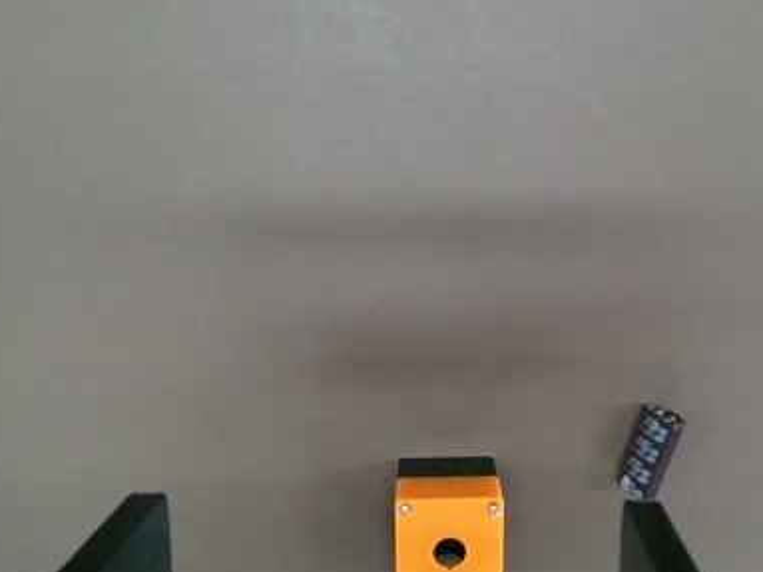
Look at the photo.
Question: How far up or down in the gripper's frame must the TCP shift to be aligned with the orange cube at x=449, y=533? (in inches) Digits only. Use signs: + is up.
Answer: -6.9

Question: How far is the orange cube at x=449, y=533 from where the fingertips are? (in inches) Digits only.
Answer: 14.6

